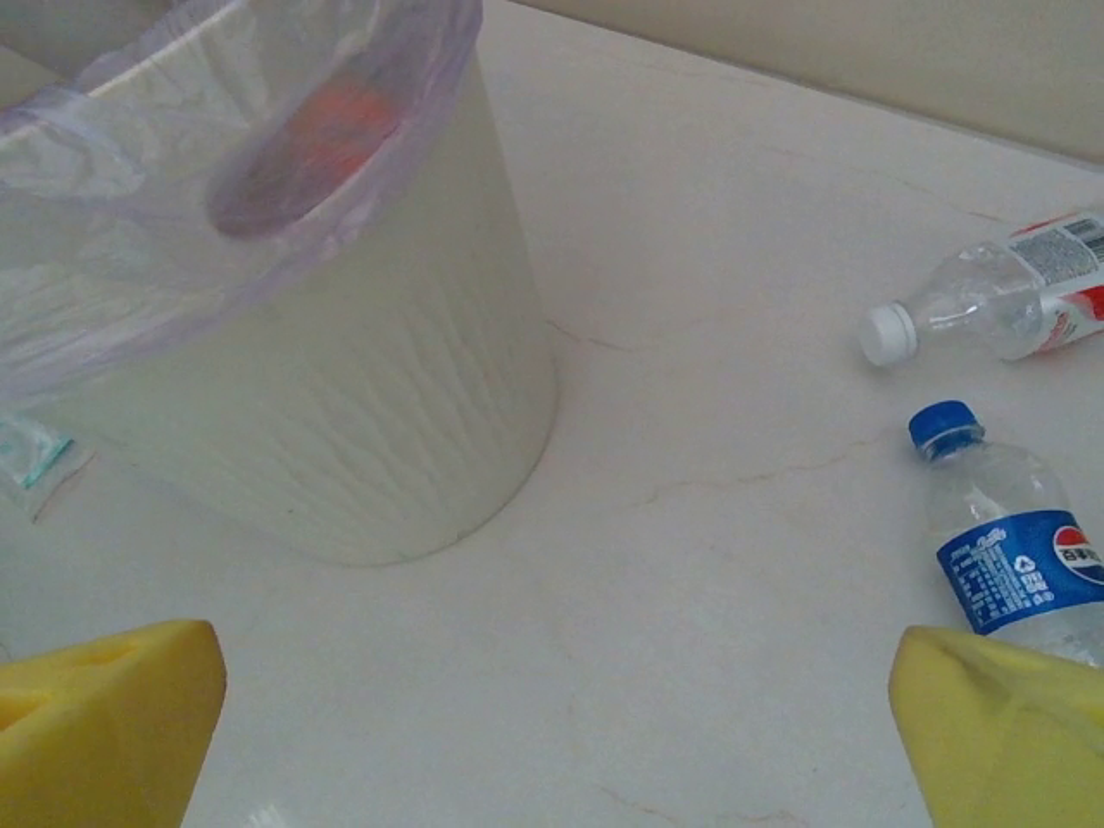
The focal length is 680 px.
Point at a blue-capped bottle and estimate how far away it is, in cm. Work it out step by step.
Position in the image: (1022, 564)
Endpoints: (946, 573), (1070, 509)
Size in pixels = √((1070 − 946)² + (573 − 509)²) = 140 px
Actual size ≈ 5.7 cm
Depth = focal length × actual size / size in pixels = 680 × 5.7 / 140 = 27.7 cm
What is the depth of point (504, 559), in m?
0.389
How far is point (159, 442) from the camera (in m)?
0.242
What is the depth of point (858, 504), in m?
0.361
